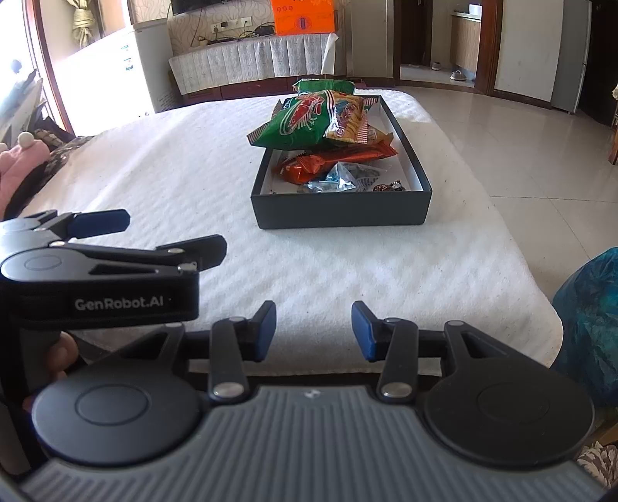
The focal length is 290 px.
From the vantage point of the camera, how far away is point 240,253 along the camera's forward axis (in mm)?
261

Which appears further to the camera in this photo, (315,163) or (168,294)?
(315,163)

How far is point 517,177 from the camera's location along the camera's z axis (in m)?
1.128

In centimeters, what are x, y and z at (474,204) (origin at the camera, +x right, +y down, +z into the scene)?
(17.5, -3.7, 27.8)

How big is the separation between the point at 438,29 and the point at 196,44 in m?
2.810

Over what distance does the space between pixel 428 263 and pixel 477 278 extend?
4.5 cm

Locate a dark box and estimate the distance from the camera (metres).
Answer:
[340,211], 0.260 metres

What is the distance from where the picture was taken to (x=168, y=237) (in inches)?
11.34

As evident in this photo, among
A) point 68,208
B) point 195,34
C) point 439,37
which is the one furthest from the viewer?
point 439,37

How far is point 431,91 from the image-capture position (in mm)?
2065

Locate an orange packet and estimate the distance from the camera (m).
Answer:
(332,160), 0.292 m

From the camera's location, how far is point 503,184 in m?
1.084

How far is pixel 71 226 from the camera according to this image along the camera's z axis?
0.151 m

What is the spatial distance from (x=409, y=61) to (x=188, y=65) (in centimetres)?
265.4

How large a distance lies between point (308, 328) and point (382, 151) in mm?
217

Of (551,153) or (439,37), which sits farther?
(439,37)

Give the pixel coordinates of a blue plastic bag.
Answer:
(591,309)

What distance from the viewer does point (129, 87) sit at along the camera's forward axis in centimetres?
155.3

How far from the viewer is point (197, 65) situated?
65.92 inches

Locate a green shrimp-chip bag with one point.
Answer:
[297,122]

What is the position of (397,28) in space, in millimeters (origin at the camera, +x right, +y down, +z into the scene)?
(658, -1657, 1758)
